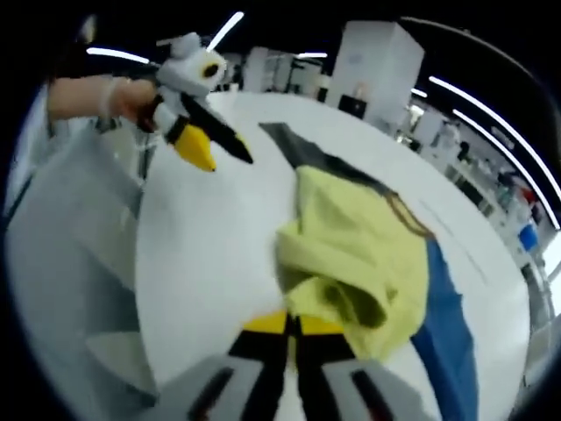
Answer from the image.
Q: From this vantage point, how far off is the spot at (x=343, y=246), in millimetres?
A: It's about 191 millimetres away.
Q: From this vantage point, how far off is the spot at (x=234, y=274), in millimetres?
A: It's about 178 millimetres away.
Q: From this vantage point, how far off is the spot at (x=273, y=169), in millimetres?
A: It's about 333 millimetres away.
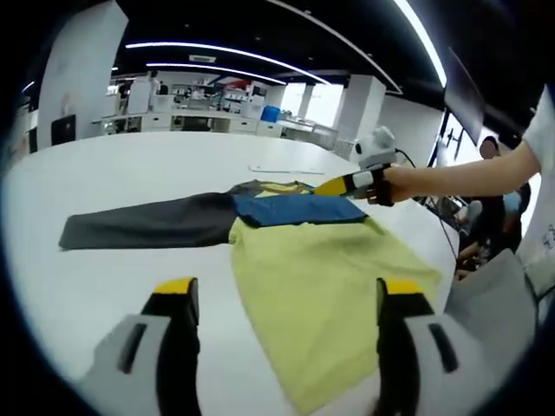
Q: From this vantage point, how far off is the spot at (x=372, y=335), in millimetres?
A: It's about 159 millimetres away.
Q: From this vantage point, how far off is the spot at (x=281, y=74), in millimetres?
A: It's about 5966 millimetres away.
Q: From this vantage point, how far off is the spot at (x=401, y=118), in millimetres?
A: It's about 4096 millimetres away.
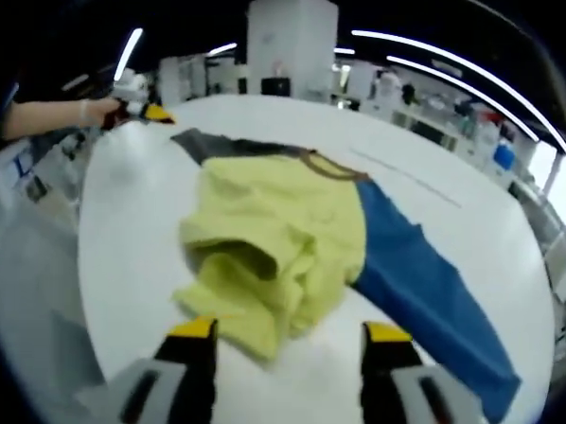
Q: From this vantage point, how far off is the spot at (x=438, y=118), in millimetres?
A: It's about 2547 millimetres away.
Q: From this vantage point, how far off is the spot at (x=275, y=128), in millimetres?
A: It's about 561 millimetres away.
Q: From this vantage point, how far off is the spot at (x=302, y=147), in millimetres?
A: It's about 413 millimetres away.
